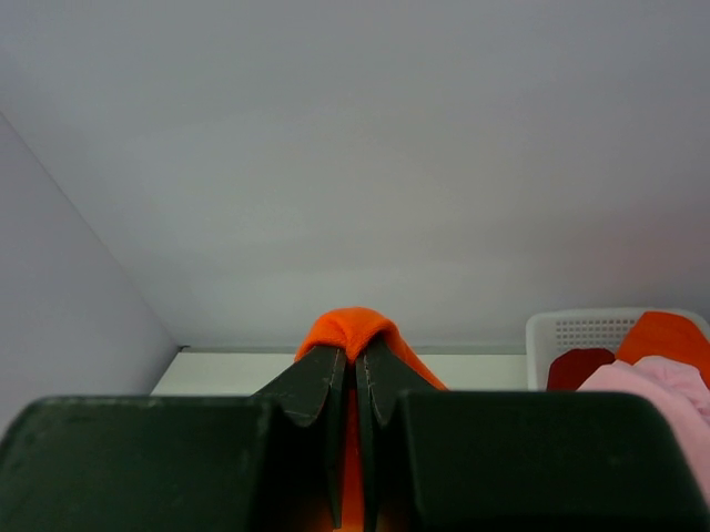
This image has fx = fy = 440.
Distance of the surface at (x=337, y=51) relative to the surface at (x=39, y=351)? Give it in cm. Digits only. 78.5
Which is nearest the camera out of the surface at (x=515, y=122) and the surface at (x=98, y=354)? surface at (x=515, y=122)
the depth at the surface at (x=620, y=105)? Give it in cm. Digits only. 56.3
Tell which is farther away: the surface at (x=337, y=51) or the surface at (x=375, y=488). surface at (x=337, y=51)
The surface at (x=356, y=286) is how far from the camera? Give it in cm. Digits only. 87.8
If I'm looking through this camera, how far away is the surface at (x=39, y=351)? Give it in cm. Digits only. 83.9
